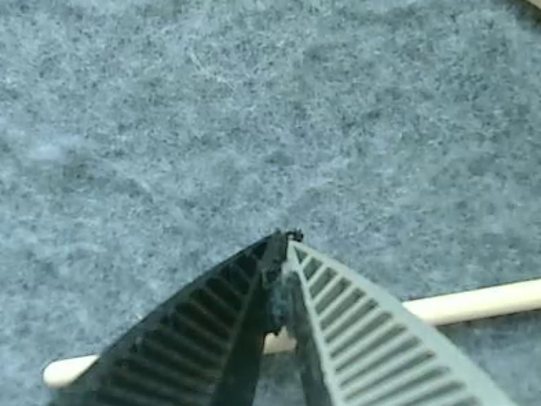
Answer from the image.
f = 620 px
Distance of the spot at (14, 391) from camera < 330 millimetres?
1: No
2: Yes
2: Yes
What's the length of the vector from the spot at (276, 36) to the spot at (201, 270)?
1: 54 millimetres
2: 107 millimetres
1: 54 millimetres
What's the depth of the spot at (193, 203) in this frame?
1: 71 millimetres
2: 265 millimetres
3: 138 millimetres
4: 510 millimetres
3: 138 millimetres
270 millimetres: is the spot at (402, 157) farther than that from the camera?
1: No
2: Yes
1: No
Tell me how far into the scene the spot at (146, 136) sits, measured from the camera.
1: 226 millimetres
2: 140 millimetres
2: 140 millimetres
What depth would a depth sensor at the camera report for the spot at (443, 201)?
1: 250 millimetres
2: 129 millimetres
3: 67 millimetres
2: 129 millimetres
